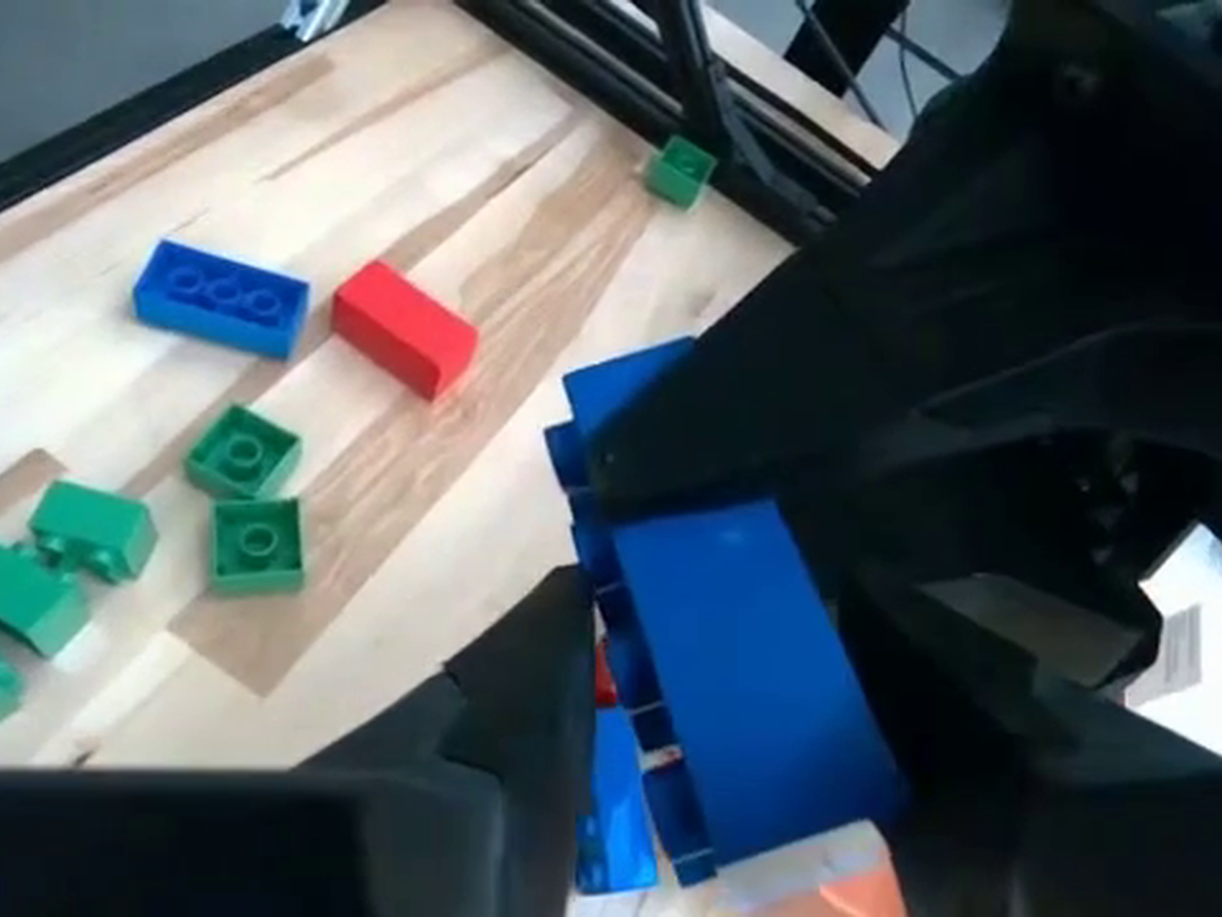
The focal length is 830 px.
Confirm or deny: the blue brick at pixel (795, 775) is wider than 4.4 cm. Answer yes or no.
no
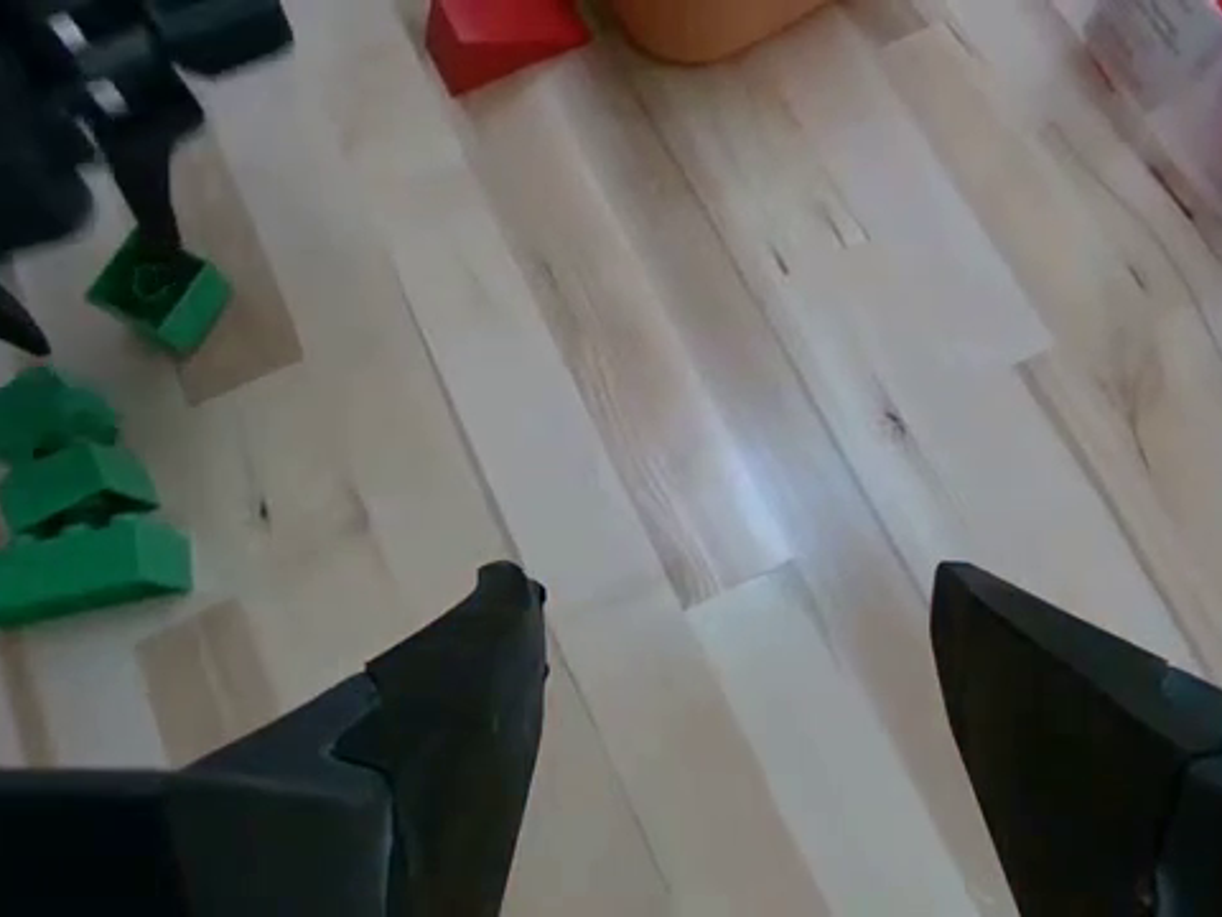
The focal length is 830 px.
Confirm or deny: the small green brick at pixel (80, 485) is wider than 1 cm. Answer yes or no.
yes
